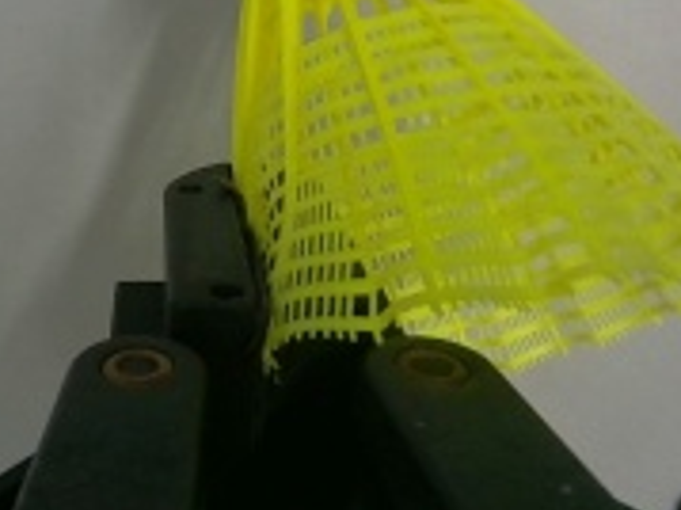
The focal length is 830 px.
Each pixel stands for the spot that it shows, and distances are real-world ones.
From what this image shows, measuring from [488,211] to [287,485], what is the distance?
3.4 cm

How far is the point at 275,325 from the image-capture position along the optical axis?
85 mm

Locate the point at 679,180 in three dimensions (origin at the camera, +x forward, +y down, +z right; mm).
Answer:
(86, -7, 31)

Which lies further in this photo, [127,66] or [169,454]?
[127,66]

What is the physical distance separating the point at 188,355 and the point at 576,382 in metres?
0.099

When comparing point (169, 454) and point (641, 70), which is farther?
point (641, 70)

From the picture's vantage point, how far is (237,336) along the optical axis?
0.268 feet

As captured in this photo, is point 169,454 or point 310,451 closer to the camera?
point 169,454

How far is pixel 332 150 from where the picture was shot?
87 millimetres

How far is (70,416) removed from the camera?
0.066 metres

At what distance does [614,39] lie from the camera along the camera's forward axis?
15.2cm

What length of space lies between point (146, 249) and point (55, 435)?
0.288 feet

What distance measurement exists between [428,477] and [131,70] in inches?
4.05

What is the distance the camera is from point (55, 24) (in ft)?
0.465

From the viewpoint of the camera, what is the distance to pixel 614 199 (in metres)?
0.084

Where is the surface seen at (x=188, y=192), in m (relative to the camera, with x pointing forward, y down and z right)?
(0.108, -0.008, -0.020)

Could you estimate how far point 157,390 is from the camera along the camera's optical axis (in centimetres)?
7.1

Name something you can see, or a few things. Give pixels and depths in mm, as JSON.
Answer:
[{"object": "shuttlecock", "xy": [439, 135], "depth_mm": 85}]
